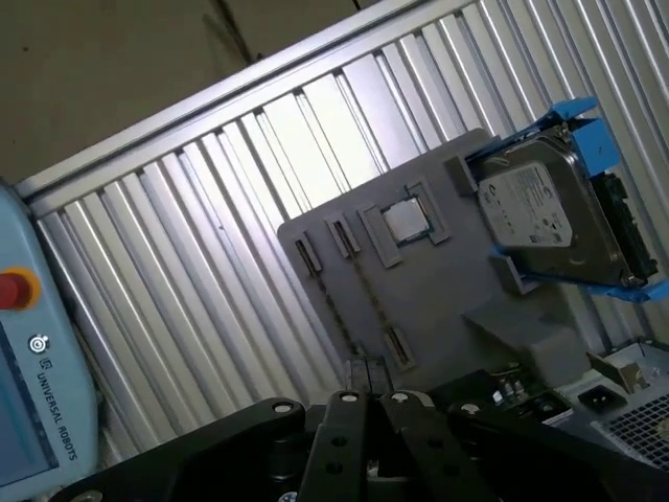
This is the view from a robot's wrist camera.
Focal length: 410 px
From the look of it, the point at 132,33 is 1100 mm from the camera.
The ram at pixel 366,294 and the point at 132,33 are 1125 mm apart.
Straight-line distance, the point at 580,61 to the point at 85,447: 553 mm.
Along the camera's viewing axis, the ram at pixel 366,294 is 368 mm out.
Of the point at 626,288 and the flat grey fixture plate at pixel 439,303, the lower depth value goes to the point at 626,288.
